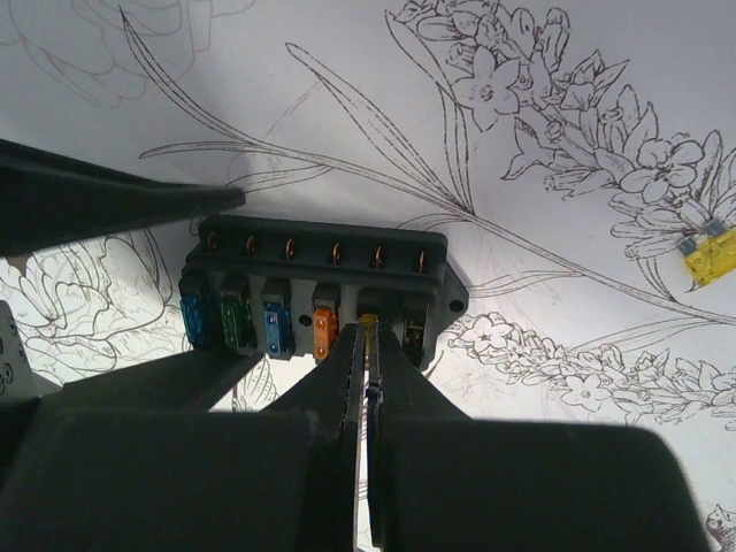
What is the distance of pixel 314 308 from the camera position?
6.03 inches

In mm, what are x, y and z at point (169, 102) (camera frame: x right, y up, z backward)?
(-71, 61, -157)

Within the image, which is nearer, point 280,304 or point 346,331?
point 346,331

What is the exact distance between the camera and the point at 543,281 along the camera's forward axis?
0.168 metres

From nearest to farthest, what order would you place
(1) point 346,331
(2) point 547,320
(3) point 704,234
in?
(1) point 346,331, (3) point 704,234, (2) point 547,320

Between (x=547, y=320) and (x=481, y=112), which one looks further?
(x=547, y=320)

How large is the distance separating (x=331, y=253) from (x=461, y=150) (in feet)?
0.186

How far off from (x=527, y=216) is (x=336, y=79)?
7.9 cm

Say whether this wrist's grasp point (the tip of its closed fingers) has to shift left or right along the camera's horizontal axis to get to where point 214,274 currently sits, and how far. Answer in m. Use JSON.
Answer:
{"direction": "left", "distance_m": 0.050}

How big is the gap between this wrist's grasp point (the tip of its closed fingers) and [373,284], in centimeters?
1.7

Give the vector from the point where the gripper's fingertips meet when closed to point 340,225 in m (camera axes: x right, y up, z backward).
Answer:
(-0.006, 0.038, -0.019)

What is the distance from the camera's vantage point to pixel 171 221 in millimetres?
136

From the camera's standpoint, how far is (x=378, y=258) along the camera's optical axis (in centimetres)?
15.9

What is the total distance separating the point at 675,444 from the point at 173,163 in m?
0.241

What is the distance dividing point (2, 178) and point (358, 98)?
0.320 ft

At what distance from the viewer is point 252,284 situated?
15.8cm

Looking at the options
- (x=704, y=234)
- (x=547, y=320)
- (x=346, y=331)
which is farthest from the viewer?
(x=547, y=320)

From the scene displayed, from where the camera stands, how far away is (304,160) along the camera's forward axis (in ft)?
0.524

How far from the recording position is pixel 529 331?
18.1 centimetres

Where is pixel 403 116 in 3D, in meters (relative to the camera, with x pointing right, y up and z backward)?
(0.010, 0.053, -0.147)

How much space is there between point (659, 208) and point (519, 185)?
0.153 feet

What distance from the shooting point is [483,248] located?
0.166 metres

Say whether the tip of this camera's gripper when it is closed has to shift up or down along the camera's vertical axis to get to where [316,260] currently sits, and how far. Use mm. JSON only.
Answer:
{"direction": "up", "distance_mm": 24}

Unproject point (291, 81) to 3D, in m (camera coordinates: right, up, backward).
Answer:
(-0.026, 0.065, -0.147)

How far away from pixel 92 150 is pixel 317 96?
9.2cm

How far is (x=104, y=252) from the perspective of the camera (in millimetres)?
195

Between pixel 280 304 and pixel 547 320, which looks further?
pixel 547 320
